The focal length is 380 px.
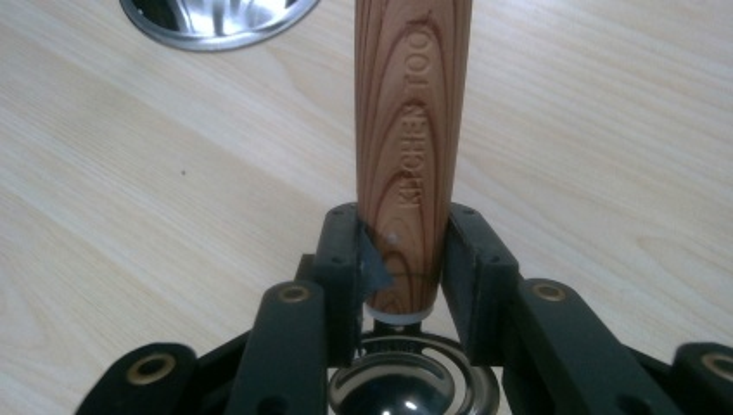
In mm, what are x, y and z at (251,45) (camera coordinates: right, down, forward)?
(-71, -101, 234)

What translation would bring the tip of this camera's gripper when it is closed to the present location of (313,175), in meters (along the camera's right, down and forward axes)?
(-0.037, -0.024, 0.094)

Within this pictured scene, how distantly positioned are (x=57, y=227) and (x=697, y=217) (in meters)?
0.338

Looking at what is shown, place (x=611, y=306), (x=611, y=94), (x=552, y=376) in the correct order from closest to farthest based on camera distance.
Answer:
1. (x=552, y=376)
2. (x=611, y=306)
3. (x=611, y=94)

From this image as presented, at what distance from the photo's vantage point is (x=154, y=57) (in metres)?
0.234

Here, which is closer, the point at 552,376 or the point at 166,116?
the point at 552,376

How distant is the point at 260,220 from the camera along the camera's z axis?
0.200 meters

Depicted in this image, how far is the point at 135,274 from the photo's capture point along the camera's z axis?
0.636ft

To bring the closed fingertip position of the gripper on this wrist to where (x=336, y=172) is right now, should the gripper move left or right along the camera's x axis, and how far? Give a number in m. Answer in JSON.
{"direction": "left", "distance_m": 0.025}

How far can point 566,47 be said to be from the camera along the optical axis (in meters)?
0.225

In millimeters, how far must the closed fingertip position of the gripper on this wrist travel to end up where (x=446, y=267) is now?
21

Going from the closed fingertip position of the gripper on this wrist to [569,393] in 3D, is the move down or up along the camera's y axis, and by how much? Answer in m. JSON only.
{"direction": "down", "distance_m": 0.019}

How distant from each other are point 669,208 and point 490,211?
93mm

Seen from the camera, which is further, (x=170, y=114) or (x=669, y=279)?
(x=170, y=114)

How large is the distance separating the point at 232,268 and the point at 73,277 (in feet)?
0.277

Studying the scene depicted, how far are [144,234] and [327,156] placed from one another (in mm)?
107

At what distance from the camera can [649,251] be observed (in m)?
0.187

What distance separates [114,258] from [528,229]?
21.6 centimetres

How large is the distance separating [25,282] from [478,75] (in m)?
0.272

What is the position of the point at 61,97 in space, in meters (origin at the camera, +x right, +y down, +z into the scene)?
(-0.186, -0.067, 0.228)

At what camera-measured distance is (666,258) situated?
186mm

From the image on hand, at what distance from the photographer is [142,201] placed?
20.6 centimetres

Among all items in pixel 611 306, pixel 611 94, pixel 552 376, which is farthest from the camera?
pixel 611 94

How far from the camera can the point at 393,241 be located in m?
0.092

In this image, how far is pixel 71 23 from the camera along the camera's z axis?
245 millimetres

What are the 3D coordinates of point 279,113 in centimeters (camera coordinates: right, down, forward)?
(-5.0, -5.5, 21.9)
